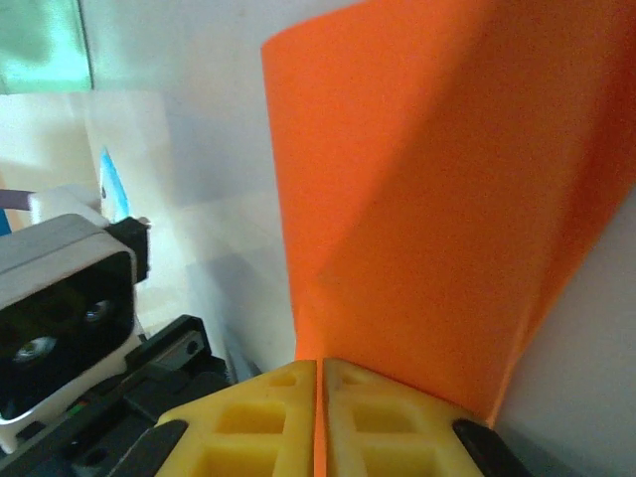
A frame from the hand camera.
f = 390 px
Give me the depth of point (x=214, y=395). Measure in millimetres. 73 millimetres
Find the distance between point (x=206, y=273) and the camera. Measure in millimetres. 196 millimetres
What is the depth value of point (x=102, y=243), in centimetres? 11.1 centimetres
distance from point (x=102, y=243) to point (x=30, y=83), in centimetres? 35.7 centimetres
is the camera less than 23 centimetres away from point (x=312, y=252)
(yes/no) Yes
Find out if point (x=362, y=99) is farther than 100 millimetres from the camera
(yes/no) No
